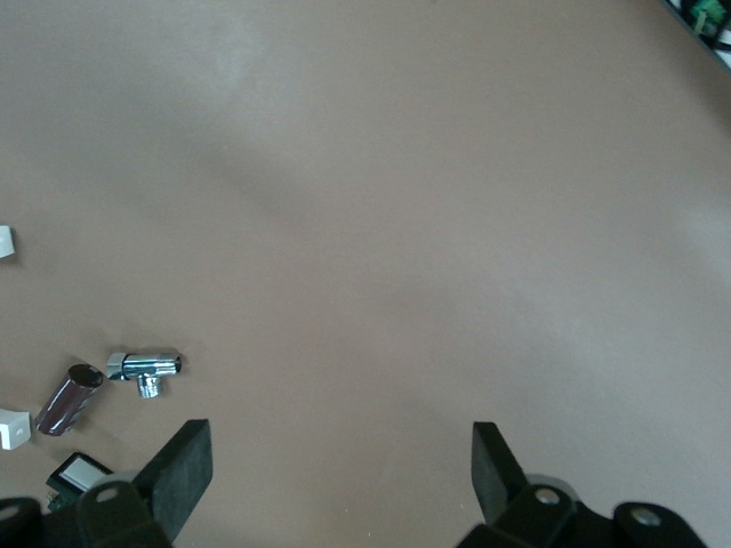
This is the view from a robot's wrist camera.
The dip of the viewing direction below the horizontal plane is 79°.
